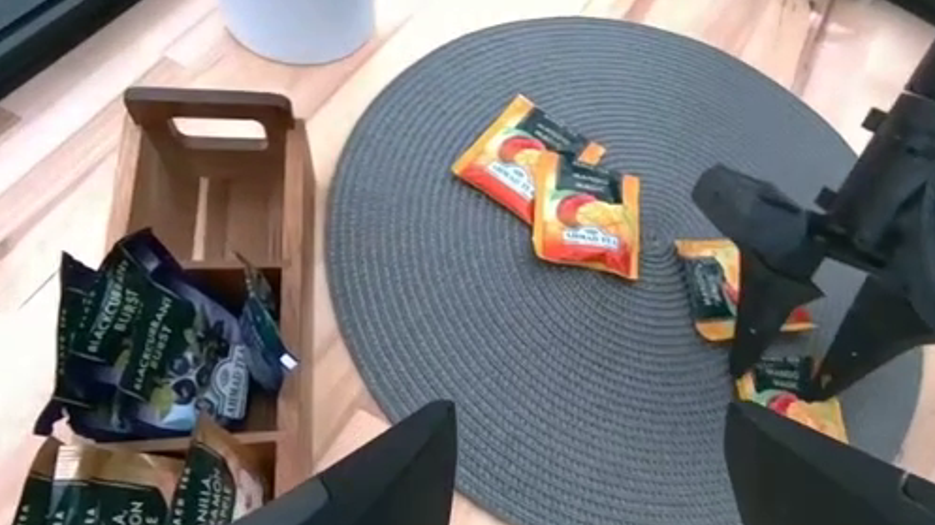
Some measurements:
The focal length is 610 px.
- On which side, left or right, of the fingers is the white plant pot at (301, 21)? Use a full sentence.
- The white plant pot at (301, 21) lies to the gripper's left.
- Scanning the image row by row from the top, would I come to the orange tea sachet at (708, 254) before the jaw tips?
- Yes.
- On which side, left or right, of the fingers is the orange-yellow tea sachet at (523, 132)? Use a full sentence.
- The orange-yellow tea sachet at (523, 132) lies to the gripper's left.
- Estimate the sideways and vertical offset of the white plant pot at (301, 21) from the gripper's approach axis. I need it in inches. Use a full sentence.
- The alignment correction needed for the white plant pot at (301, 21) in the tool frame is 5.8 in to the left and 4.0 in up.
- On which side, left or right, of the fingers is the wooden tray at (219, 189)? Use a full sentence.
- The wooden tray at (219, 189) lies to the gripper's left.
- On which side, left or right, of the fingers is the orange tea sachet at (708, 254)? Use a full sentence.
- The orange tea sachet at (708, 254) lies to the gripper's right.
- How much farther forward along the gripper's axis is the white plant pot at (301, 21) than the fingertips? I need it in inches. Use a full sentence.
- The approach-axis offset between the TCP and the white plant pot at (301, 21) is 11.2 in.
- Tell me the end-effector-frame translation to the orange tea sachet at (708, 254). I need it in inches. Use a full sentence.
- The hand-frame displacement from the fingertips to the orange tea sachet at (708, 254) is 3.6 in to the right, 1.2 in down and 10.5 in forward.
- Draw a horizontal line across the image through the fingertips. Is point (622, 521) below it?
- Yes.
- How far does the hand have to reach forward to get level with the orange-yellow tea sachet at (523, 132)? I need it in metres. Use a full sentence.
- The approach-axis offset between the TCP and the orange-yellow tea sachet at (523, 132) is 0.299 m.
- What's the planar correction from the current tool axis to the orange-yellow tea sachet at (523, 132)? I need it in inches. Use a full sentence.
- The in-plane displacement from the gripper axis to the orange-yellow tea sachet at (523, 132) amounts to 0.8 in to the left and 1.5 in up.
